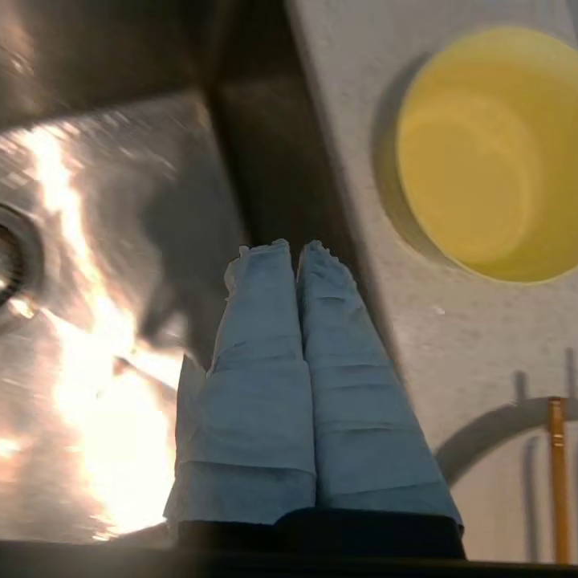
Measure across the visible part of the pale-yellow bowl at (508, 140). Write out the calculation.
True span ≈ 13.1 cm
Edge pixels: (473, 36), (554, 278)
Apparent span = √((554 - 473)² + (278 - 36)²) = 255 px
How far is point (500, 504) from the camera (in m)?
0.282
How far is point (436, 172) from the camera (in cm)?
29.5
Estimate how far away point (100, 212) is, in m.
0.471
